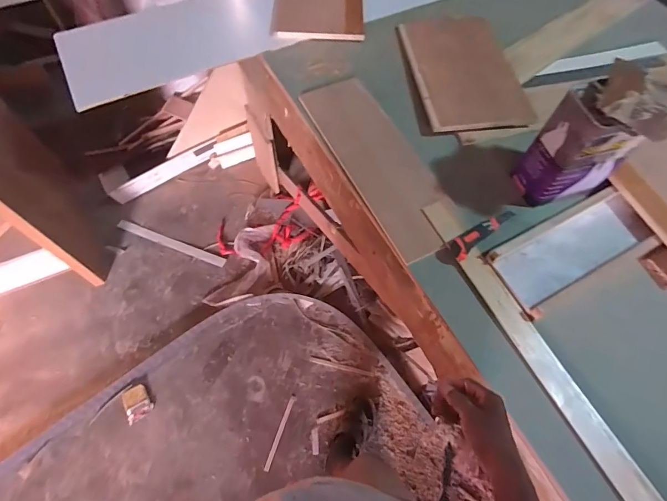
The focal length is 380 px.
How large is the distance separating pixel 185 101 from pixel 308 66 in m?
1.228

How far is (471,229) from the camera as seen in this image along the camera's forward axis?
2.581 feet

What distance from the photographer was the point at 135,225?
1727 millimetres

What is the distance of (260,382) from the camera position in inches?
55.94

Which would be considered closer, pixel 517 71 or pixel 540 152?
pixel 540 152

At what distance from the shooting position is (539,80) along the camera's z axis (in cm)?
99.6

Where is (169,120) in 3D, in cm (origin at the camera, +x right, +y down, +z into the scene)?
(-84.7, -67.2, 196.0)

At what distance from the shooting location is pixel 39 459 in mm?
1330

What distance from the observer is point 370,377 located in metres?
1.452

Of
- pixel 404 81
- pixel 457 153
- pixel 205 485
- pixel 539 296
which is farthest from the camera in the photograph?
pixel 205 485

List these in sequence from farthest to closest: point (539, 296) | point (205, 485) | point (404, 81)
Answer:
point (205, 485) > point (404, 81) > point (539, 296)

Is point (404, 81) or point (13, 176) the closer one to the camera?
point (404, 81)

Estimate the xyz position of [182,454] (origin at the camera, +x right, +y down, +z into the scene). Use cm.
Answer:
(-53.4, 72.2, 134.1)

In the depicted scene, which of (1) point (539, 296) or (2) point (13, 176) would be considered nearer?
(1) point (539, 296)

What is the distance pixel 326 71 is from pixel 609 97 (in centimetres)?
65.4

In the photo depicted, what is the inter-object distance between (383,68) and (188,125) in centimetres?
100.3

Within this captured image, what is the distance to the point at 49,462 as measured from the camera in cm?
133.5

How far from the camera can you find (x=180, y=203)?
1.804 meters

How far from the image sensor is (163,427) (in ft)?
4.488

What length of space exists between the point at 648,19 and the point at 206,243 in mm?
1760

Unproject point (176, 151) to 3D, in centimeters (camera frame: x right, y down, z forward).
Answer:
(-71.8, -45.4, 173.2)

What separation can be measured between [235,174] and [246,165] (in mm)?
71

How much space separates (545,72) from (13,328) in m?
2.089
